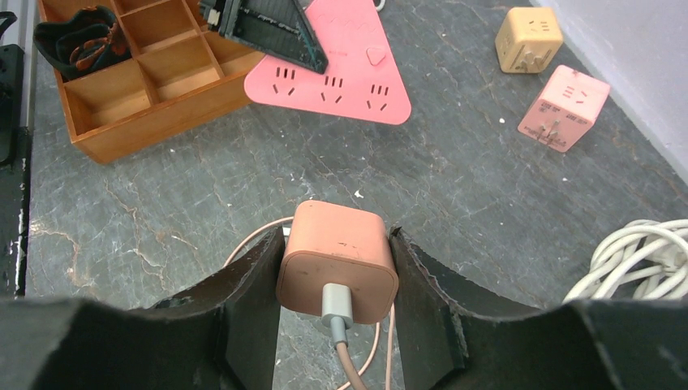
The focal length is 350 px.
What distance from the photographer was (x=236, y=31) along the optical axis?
0.880ft

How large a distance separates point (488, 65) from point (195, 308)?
0.49m

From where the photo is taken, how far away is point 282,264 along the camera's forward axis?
0.12 m

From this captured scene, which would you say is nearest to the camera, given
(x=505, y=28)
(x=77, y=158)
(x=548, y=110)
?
(x=548, y=110)

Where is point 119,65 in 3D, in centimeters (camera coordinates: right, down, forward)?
(-26.2, -15.3, 40.8)

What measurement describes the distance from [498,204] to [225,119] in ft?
1.10

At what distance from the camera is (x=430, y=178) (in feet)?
1.29

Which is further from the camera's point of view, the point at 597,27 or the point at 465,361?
the point at 597,27

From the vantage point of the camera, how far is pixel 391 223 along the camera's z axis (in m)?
0.37

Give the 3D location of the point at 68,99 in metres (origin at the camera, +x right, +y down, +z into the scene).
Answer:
(-0.308, -0.108, 0.391)

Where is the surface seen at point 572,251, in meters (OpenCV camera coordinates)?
(0.235, 0.057, 0.356)

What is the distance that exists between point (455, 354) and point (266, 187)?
0.35 meters

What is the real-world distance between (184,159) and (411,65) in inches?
12.29

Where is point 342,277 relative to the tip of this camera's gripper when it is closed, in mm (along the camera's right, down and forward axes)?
(2, 12, -27)

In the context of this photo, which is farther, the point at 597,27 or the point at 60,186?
the point at 597,27

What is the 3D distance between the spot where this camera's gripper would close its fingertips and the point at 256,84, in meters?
0.20

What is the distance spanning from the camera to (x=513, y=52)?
1.398 feet

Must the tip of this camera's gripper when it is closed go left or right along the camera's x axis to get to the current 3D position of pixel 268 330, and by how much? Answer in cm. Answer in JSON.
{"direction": "left", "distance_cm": 2.1}

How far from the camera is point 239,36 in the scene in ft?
0.89

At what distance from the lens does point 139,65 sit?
41.4 centimetres

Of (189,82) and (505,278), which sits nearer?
(505,278)

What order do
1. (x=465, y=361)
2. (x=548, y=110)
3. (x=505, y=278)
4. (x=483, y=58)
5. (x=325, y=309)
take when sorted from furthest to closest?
(x=483, y=58), (x=548, y=110), (x=505, y=278), (x=325, y=309), (x=465, y=361)

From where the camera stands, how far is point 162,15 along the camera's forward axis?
1.530 feet

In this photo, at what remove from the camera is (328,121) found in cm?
42.9

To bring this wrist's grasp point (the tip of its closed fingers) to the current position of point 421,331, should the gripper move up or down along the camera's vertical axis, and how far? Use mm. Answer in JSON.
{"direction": "down", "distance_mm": 17}

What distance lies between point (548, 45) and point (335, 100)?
0.29 m

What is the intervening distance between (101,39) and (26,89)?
0.423ft
